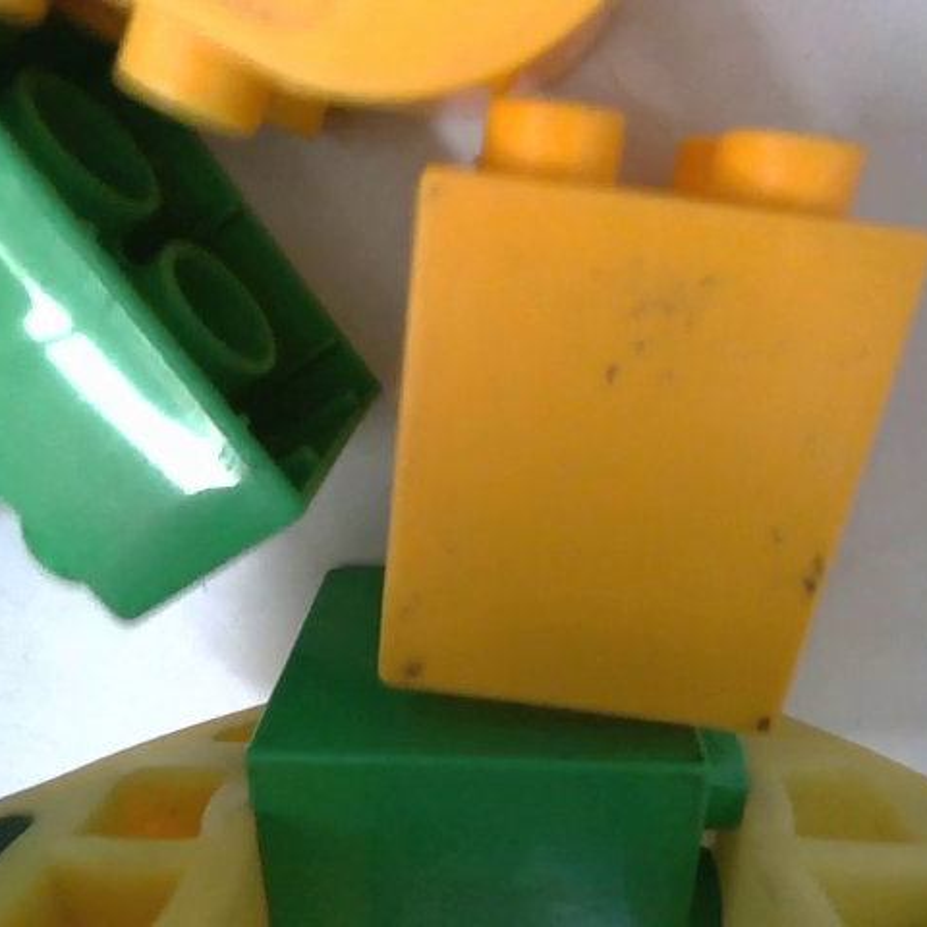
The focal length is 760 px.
Input: check: width of the plain yellow oblong block at pixel <649, 375> < 15 mm?
Output: no
Input: From the plain yellow oblong block at pixel <649, 375>, how far is the green lego at pixel <414, 810> (millimetres)?
Output: 37
Input: Estimate the camera's range to the plain yellow oblong block at pixel <649, 375>. In millimetres, please.
Output: 49
Input: Estimate the distance from the camera to the green lego at pixel <414, 810>. In millimetres, please.
Output: 58
